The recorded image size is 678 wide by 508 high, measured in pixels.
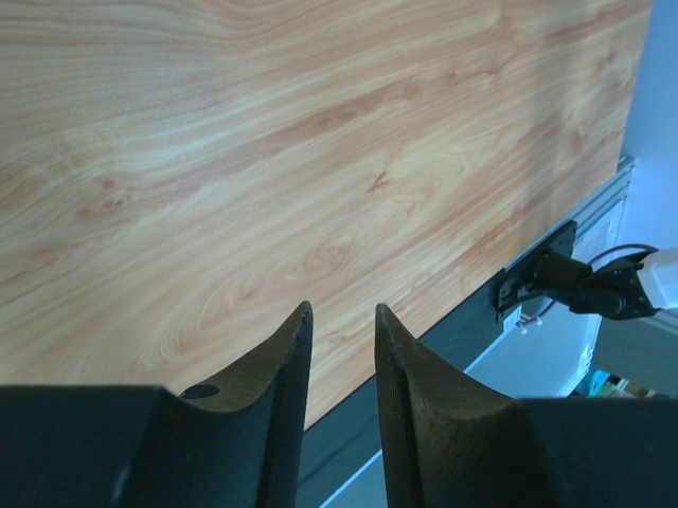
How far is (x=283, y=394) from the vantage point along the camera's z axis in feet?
0.250

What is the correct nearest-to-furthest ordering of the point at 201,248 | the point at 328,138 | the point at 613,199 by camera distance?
the point at 201,248 → the point at 328,138 → the point at 613,199

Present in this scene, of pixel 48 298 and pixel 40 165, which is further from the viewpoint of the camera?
pixel 48 298

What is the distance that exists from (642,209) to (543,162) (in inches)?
14.85

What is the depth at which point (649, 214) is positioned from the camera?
0.734 metres

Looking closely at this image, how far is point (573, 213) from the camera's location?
2.038ft

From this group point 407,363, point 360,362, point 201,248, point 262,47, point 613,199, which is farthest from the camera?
point 613,199

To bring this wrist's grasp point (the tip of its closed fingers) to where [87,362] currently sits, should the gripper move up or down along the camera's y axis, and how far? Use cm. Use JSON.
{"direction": "down", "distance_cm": 4.1}

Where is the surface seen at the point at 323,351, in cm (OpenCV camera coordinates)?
(-2.0, 8.4, 36.7)

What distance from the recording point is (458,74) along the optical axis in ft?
1.145

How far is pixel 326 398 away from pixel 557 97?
41.7 cm

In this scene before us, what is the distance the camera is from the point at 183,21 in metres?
0.206

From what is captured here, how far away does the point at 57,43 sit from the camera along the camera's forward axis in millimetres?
179

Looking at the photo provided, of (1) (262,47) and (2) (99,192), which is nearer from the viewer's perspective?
(2) (99,192)

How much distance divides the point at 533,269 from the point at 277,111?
442mm

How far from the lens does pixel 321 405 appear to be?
1.292 feet

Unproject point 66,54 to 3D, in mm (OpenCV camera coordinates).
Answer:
(-125, -90, 182)

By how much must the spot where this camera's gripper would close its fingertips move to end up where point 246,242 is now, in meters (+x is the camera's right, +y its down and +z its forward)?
(-0.066, -0.030, 0.127)

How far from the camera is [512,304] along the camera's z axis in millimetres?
558

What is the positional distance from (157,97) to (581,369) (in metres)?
1.079

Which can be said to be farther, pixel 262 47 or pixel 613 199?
pixel 613 199

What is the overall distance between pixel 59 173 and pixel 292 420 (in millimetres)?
181

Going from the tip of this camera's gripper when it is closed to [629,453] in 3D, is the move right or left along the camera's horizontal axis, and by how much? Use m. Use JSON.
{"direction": "right", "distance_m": 0.022}

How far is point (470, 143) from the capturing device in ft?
1.297

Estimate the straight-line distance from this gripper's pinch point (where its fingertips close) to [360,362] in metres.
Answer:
0.273

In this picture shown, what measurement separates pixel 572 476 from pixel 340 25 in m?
0.286

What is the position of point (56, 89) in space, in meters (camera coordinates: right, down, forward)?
(-0.130, -0.076, 0.184)
